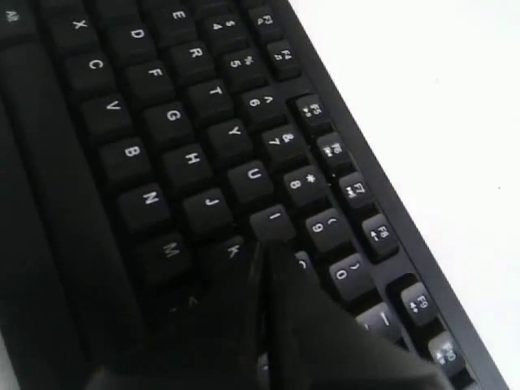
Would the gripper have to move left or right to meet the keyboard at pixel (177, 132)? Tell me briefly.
Should be left.

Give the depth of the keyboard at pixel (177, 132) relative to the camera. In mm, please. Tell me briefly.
148mm.

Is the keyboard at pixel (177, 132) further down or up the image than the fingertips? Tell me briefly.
The keyboard at pixel (177, 132) is further up in the image.

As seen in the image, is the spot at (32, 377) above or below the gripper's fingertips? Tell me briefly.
In the image, the spot at (32, 377) is below the gripper's fingertips.

